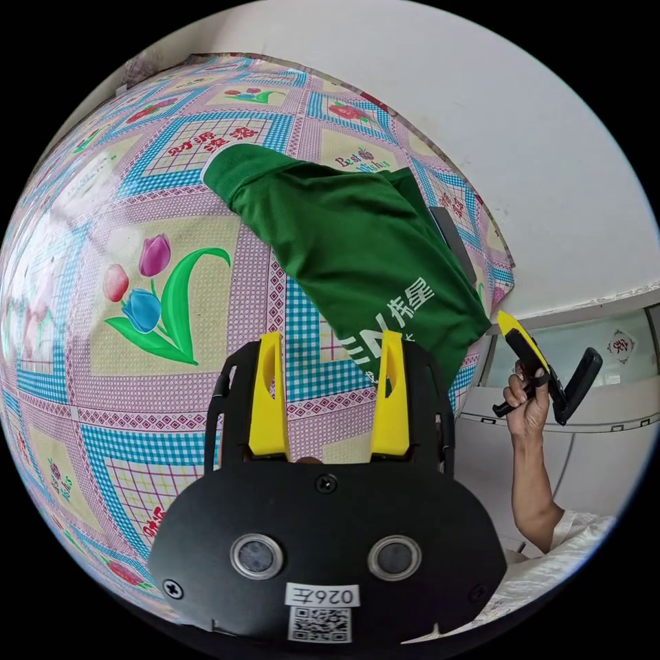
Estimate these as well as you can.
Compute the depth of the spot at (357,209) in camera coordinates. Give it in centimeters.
22.8 centimeters.
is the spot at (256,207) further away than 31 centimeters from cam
No.
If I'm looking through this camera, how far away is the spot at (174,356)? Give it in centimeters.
15.4 centimeters.
